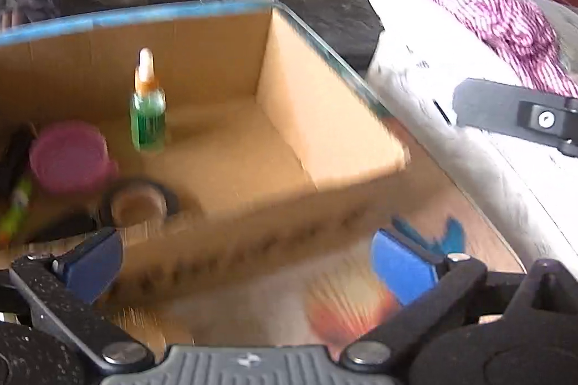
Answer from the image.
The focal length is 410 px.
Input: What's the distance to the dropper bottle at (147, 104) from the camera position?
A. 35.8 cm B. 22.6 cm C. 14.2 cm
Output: A
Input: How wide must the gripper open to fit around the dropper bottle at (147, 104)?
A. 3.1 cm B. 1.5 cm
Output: A
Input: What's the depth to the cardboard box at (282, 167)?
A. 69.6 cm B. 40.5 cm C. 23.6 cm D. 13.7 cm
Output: B
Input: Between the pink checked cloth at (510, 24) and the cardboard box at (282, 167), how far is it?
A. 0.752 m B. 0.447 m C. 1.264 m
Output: B
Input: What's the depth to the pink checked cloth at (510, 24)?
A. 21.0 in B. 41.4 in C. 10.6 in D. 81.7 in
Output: A
